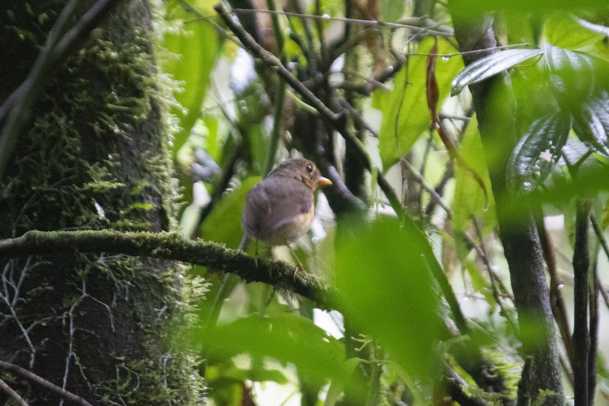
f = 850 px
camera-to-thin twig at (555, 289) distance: 77 centimetres.
